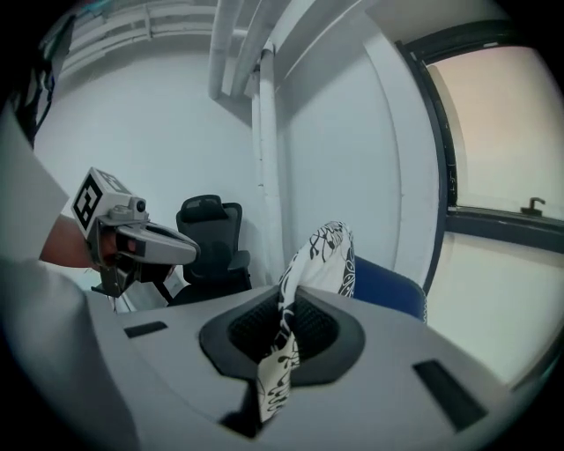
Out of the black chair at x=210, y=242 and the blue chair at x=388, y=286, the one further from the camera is the black chair.
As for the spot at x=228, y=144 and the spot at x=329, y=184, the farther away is the spot at x=228, y=144.
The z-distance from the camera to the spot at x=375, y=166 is 38.3 cm.
